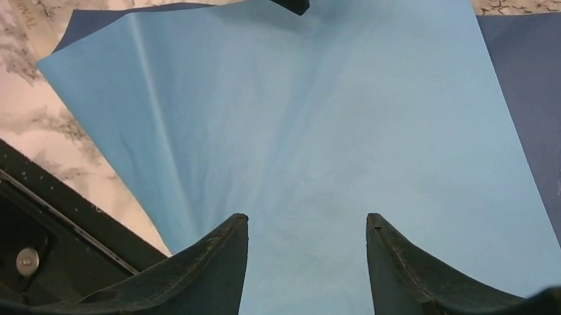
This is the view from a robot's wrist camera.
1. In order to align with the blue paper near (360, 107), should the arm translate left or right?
right
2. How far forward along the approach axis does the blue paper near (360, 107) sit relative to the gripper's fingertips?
17 cm
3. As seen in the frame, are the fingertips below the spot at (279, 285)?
no
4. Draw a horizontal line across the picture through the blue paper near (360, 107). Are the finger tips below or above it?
below
